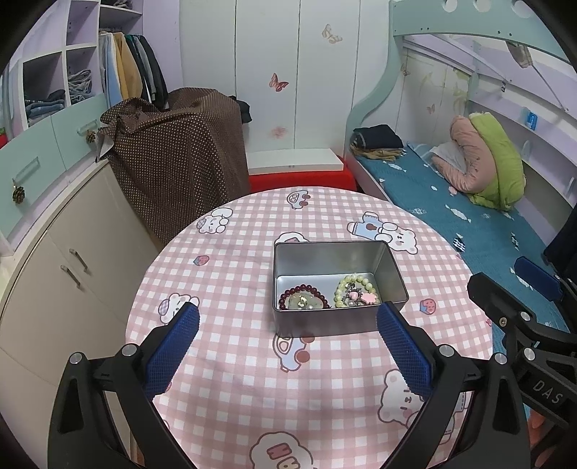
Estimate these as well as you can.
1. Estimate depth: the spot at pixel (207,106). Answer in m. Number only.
0.74
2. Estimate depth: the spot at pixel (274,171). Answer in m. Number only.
1.34
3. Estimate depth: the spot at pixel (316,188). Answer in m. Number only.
0.49
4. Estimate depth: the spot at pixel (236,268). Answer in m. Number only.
0.33
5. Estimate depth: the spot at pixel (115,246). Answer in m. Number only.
0.72
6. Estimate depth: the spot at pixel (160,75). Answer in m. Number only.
0.87
